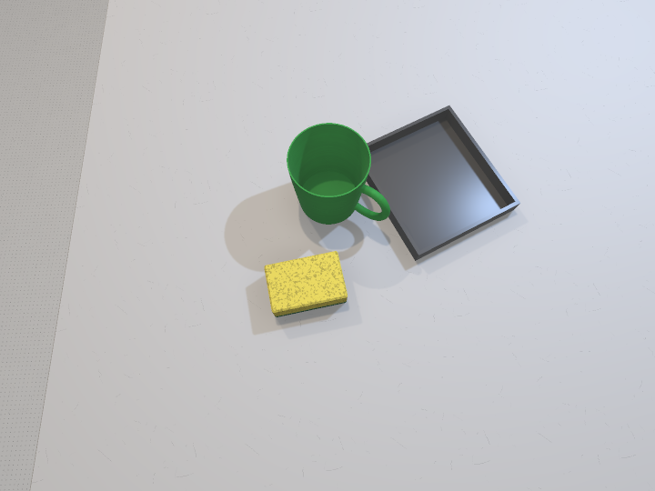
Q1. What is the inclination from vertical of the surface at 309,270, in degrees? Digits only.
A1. 90

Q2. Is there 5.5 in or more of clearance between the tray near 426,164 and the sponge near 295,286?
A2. No.

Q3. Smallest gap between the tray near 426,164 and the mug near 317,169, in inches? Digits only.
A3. 0.6

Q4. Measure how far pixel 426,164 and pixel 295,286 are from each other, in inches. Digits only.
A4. 9.7

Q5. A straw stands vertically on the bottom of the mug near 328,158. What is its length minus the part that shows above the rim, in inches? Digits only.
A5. 3.8

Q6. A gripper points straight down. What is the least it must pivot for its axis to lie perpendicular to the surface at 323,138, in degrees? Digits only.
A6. 86

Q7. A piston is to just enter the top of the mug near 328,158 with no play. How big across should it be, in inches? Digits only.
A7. 3.5

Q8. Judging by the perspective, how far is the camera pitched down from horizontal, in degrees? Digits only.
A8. 71

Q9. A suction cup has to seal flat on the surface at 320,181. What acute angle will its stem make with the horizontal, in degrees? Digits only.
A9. 90

